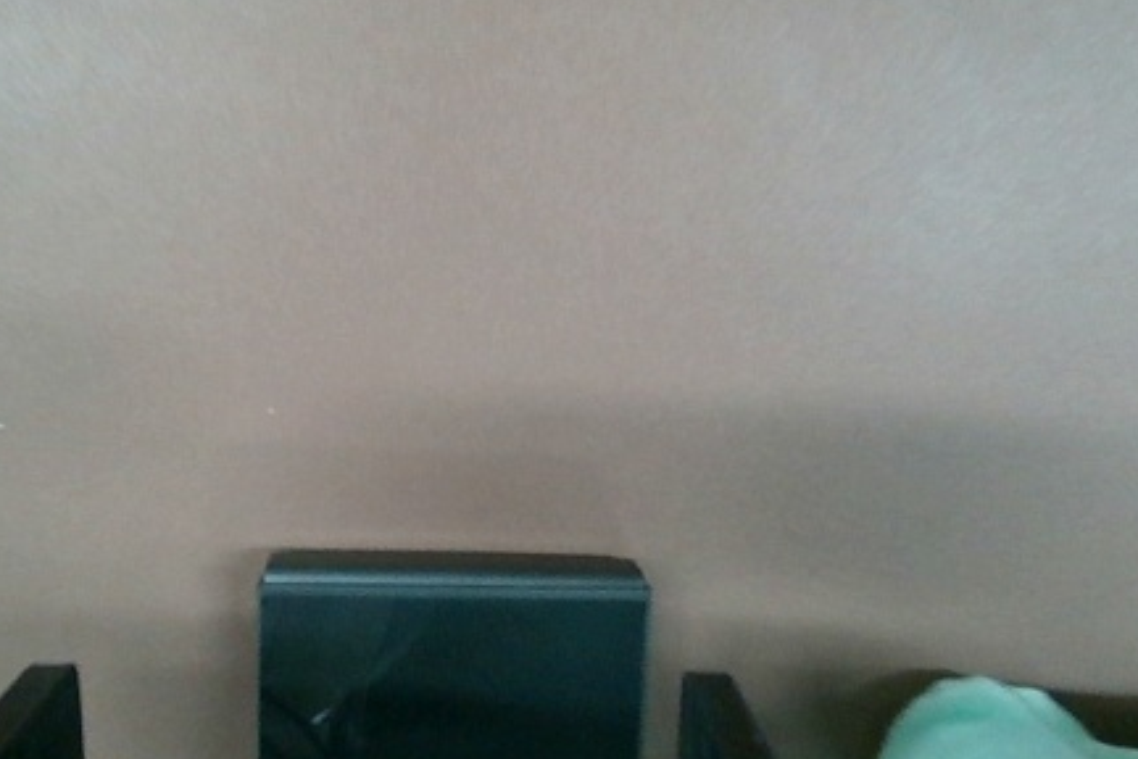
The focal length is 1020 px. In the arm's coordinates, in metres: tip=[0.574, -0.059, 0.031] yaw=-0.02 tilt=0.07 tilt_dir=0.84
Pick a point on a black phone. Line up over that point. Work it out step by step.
Black phone: pixel (451, 747)
Where the gripper would land: (391, 644)
Offset right in the picture ≈ 0.010 m
Offset up in the picture ≈ -0.021 m
Picture right, in the arm's axes = (cos(yaw), sin(yaw)) = (cos(-0.02), sin(-0.02)) = (1.000, -0.020)
Picture up, in the arm's axes = (-sin(yaw), cos(yaw)) = (0.020, 1.000)
Move = offset right · picture right + offset up · picture up = 0.010 · (1.000, -0.020) + (-0.021) · (0.020, 1.000) = (0.010, -0.021) m
New position = tip + move = (0.574, -0.059) + (0.010, -0.021) = (0.584, -0.080) m
Length of the move = √(0.010² + (-0.021)²) = 0.023 m
Lined up already (within 0.02 m)? 0.023 ≥ 0.02, so no
